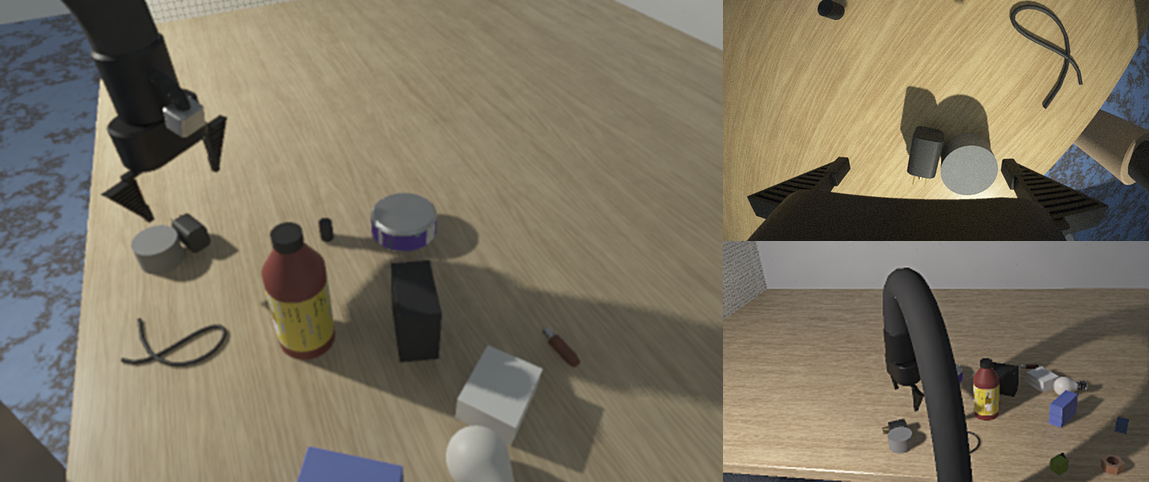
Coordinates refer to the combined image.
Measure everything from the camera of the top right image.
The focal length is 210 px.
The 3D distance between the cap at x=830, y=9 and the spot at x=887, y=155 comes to 17 cm.
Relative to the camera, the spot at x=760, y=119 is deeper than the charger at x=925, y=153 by 4 cm.
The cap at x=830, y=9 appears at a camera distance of 16 cm.
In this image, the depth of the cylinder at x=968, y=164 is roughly 19 cm.
